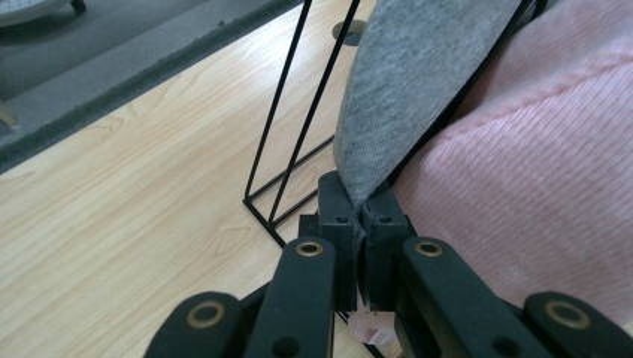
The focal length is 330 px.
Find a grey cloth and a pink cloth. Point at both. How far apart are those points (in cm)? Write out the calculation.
Grey cloth: at (429, 38), depth ~ 7.1 cm
Pink cloth: at (515, 185), depth ~ 8.9 cm
Gap across the image ~ 4.4 cm
Depth gap = 8.9 - 7.1 = 1.8 cm
Total distance = sqrt(gap across the image**2 + depth gap**2) = sqrt(4.4**2 + 1.8**2) = 4.8 cm
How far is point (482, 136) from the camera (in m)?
0.09
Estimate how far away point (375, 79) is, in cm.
7.7
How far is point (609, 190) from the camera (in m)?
0.08
